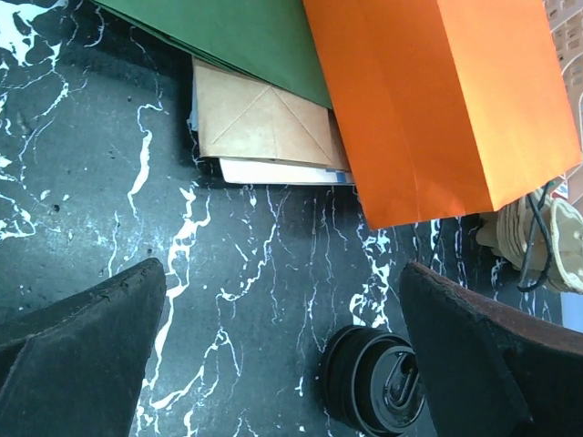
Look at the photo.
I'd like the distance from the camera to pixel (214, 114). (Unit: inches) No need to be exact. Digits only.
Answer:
11
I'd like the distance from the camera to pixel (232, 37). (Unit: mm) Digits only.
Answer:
283
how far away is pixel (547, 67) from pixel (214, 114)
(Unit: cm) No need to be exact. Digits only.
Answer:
31
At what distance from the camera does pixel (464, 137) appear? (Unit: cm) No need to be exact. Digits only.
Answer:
26
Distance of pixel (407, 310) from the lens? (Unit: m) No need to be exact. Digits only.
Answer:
0.14
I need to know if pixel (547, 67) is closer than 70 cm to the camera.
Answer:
Yes
